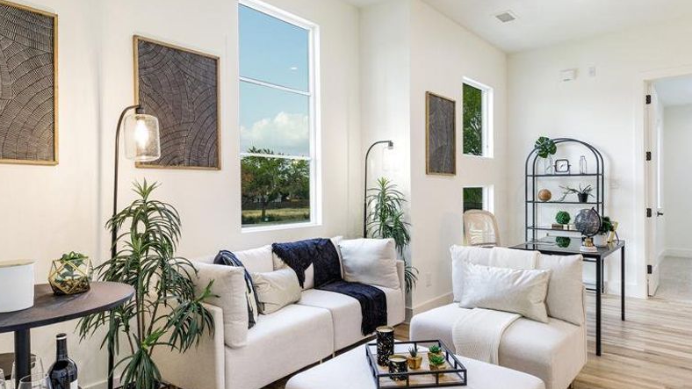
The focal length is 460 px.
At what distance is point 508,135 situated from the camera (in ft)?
20.6

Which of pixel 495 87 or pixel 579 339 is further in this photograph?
pixel 495 87

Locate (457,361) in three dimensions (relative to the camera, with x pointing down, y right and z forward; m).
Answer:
(0.78, 0.52, 2.14)

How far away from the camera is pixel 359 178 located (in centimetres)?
470

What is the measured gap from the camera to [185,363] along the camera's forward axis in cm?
269

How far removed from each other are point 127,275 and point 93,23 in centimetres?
150

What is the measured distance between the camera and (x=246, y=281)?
2.92 m

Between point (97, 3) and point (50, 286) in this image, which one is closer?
point (50, 286)

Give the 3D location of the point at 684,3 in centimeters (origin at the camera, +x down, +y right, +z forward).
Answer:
(-192, 339, 451)

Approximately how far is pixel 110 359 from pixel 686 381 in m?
3.51

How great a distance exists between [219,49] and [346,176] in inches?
68.0

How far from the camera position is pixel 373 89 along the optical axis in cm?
465

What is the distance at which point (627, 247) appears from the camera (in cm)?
529

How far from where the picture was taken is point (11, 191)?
2.44 m

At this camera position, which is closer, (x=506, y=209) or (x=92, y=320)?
(x=92, y=320)

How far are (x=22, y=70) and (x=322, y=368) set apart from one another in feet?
7.15

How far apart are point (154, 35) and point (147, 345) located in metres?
1.93

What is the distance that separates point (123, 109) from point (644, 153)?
17.3ft

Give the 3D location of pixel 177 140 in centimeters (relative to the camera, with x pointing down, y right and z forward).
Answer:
(-37, -113, 315)

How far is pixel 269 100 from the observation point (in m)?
3.96

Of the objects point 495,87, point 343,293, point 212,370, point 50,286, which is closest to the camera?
point 50,286

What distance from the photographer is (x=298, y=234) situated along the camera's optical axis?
4.08 metres

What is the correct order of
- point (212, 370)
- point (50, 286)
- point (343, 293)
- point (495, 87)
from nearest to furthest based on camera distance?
1. point (50, 286)
2. point (212, 370)
3. point (343, 293)
4. point (495, 87)
